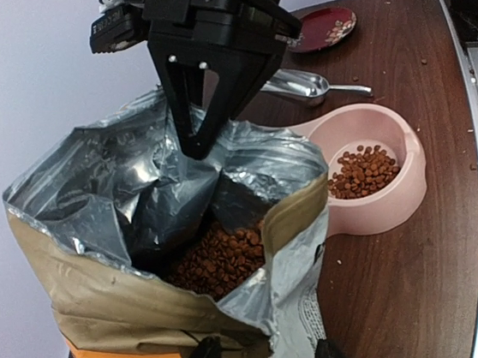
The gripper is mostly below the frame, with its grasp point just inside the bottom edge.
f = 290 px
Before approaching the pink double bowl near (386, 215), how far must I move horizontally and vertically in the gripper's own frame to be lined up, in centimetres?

12.2 cm right / 4.0 cm down.

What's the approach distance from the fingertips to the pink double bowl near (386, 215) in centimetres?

18.8 cm.

